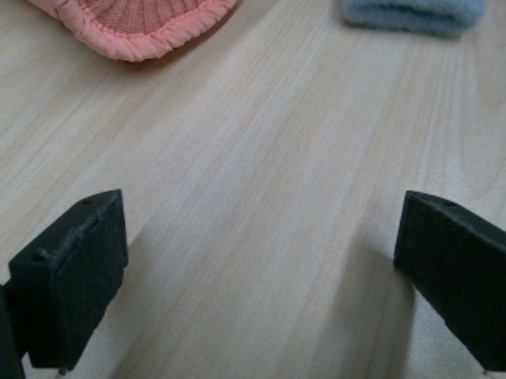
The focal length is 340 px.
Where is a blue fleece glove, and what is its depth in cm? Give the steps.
Position in the image: (440, 18)
Opposite edges: (345, 17), (478, 17)
Size in the image = 478 - 345 = 133 px
True size ≈ 5.3 cm
Depth = focal length * true size / size in the image = 340 * 5.3 / 133 = 13.5 cm
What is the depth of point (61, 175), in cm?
11.7
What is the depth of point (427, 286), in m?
0.080
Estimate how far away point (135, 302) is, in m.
0.098
